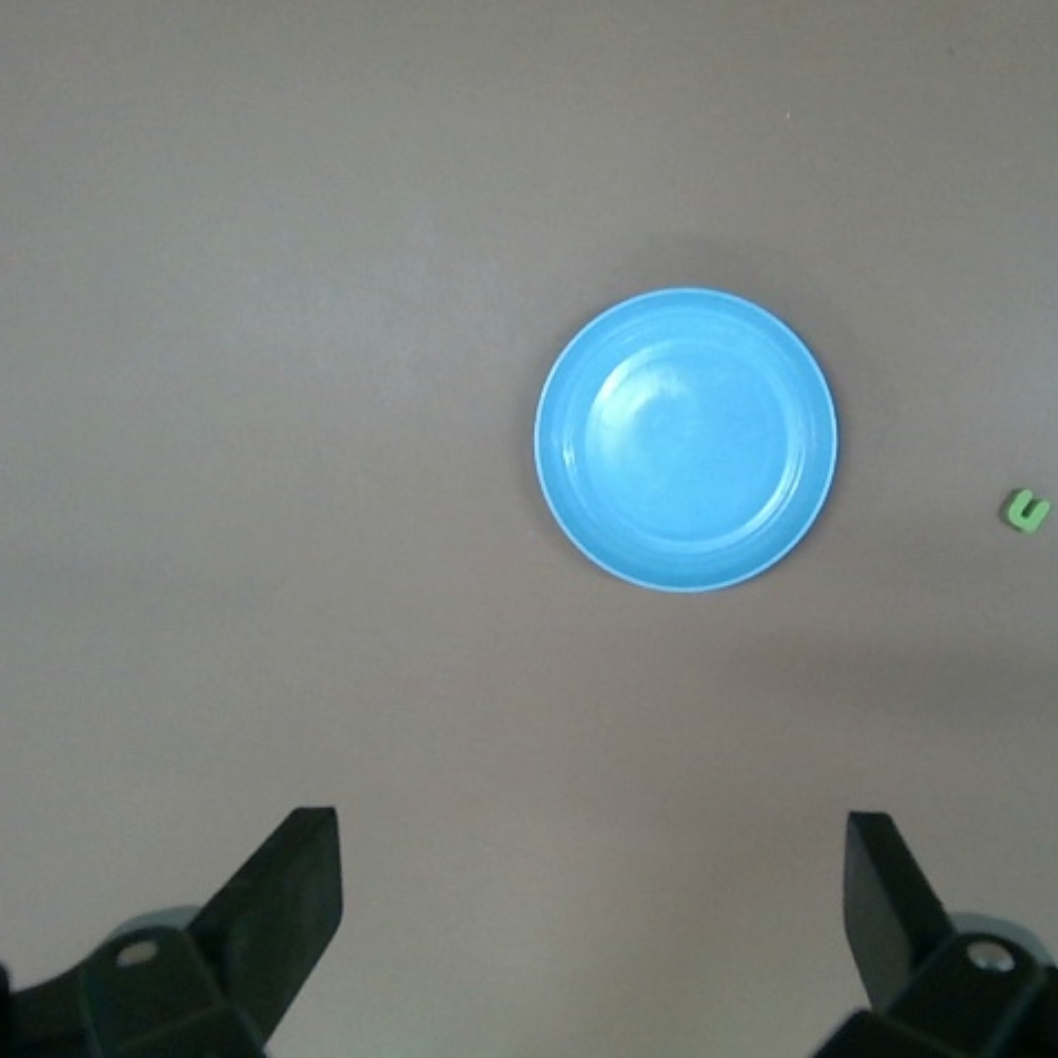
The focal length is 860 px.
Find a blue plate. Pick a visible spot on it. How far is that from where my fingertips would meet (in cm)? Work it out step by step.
Where the fingertips would meet: at (591, 860), depth ≈ 16.4 cm
Blue plate: at (686, 420), depth ≈ 58.2 cm
Forward = object depth − fingertip depth = 58.2 − 16.4 = 41.8 cm
Right of the fingertips ≈ 3.8 cm
Down from the fingertips ≈ -14.0 cm
Total distance = √(forward² + right² + down²) = √(41.8² + 3.8² + (-14.0)²) = 44.2 cm
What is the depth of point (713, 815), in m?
0.624
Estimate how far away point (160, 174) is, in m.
0.581
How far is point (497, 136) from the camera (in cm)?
56.8
